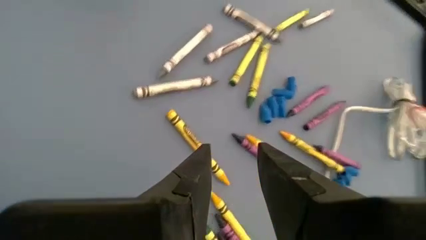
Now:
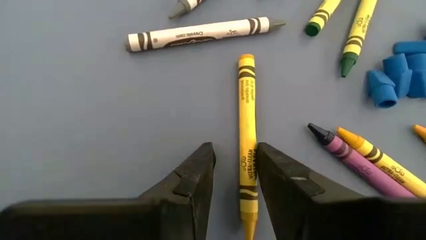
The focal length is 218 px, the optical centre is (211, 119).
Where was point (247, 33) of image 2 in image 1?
[200, 86]
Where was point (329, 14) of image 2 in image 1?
[240, 76]
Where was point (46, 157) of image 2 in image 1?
[92, 161]
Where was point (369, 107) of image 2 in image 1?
[260, 123]
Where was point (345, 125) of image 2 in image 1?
[249, 133]
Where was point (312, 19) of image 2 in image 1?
[232, 78]
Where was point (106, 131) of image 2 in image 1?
[126, 144]
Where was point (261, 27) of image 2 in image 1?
[206, 82]
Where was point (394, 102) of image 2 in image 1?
[270, 120]
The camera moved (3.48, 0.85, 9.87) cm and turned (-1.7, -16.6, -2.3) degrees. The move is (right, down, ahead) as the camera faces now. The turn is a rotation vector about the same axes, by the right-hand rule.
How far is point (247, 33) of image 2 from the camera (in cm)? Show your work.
Match in image 1: (200, 86)
Lens distortion: small
Without the rotation = (200, 86) rotated by (1.7, 16.6, 2.3) degrees = (266, 79)
Shift in y = 79 − 33 = 46 px
Pixels from centre = 79 − 119 = -40 px
Depth = (focal length × move down − pixels from centre × move ahead) / shift = (218 × 0.85 − (-40) × 9.87) / 46 = (185.3 − (-394.8)) / 46 = 580.1 / 46 = 12.6 cm
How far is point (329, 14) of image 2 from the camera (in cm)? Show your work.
Match in image 1: (240, 76)
Lens distortion: small
Without the rotation = (240, 76) rotated by (1.7, 16.6, 2.3) degrees = (311, 68)
Shift in y = 68 − 14 = 54 px
Pixels from centre = 68 − 119 = -51 px
Depth = (focal length × move down − pixels from centre × move ahead) / shift = (218 × 0.85 − (-51) × 9.87) / 54 = (185.3 − (-503.37)) / 54 = 688.67 / 54 = 12.8 cm
